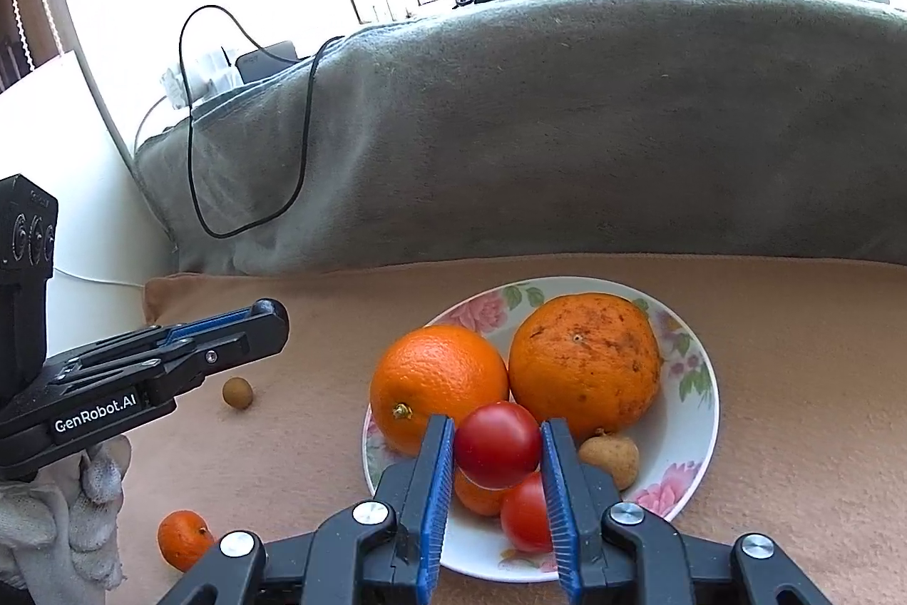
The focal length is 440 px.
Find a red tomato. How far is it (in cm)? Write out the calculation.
Location: (498, 436)
Opposite edges: (463, 472), (533, 417)
Size in pixels = sqrt((533 - 463)^2 + (472 - 417)^2) = 89 px
Real size: about 2.4 cm
Distance from the camera = focal length * real size / size in pixels = 440 * 2.4 / 89 = 11.9 cm
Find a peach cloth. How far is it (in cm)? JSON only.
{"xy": [803, 455], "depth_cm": 17.3}
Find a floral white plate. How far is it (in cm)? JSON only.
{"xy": [677, 433], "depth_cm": 18.7}
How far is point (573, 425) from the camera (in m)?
0.19
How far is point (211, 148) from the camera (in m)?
0.31
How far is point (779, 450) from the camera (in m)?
0.18
